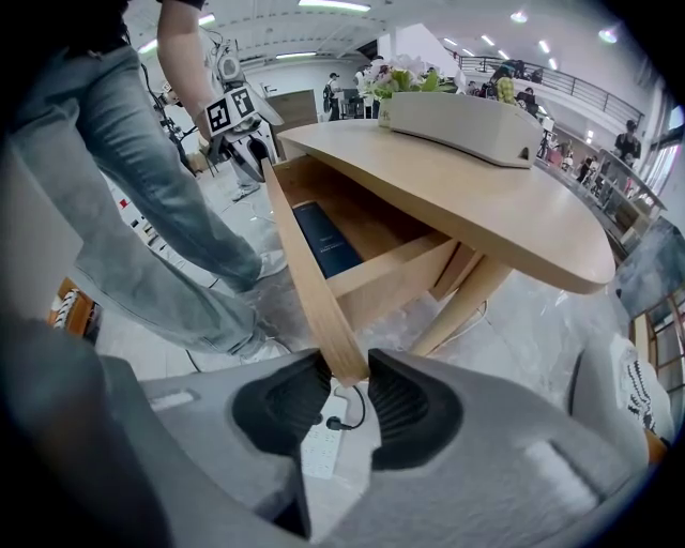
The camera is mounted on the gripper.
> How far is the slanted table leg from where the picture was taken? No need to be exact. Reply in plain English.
Maybe 18 centimetres.
